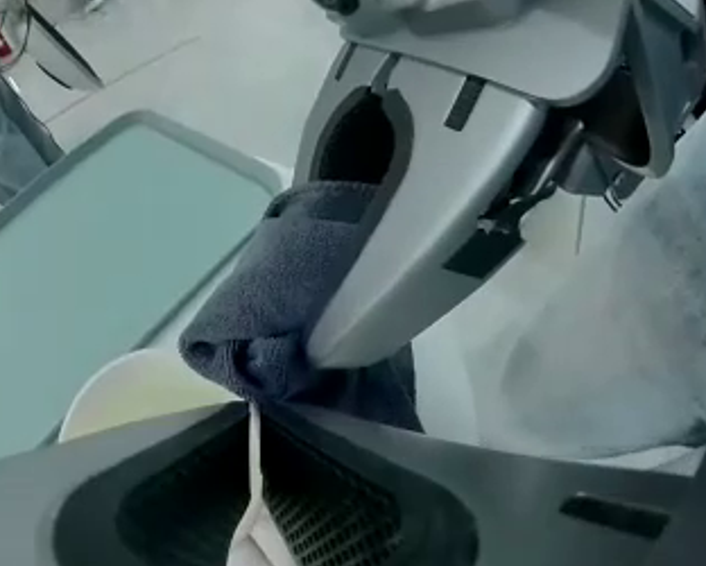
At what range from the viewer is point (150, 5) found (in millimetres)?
1989

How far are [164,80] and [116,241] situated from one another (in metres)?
1.88

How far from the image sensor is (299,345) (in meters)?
0.12

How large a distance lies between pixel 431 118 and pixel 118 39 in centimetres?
289.9

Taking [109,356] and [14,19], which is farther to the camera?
[14,19]

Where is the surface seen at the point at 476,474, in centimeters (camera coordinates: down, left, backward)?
(3.1, -2.1, -5.5)

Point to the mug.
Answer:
(112, 397)

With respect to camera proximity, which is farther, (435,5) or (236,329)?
(236,329)

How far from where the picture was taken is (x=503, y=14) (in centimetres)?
7.2

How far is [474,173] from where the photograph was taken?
8.5 centimetres

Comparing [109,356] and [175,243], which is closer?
[109,356]

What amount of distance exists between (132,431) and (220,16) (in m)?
2.78

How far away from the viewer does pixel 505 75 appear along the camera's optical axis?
2.99 inches

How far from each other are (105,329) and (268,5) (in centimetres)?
275.3

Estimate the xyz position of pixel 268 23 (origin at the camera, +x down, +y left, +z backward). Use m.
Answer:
(-1.723, 0.470, -1.842)

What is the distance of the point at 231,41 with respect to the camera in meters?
1.71

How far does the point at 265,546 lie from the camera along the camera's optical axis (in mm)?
160

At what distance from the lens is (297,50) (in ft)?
5.56
